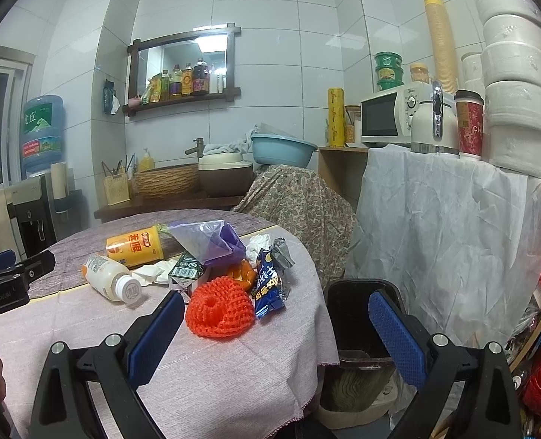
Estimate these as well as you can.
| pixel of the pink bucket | not in this picture |
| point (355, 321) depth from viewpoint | 64 centimetres |
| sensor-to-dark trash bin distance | 63 centimetres |
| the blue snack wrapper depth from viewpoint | 27 centimetres |
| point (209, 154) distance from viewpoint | 97 centimetres |
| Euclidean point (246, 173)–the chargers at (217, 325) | no chargers visible |
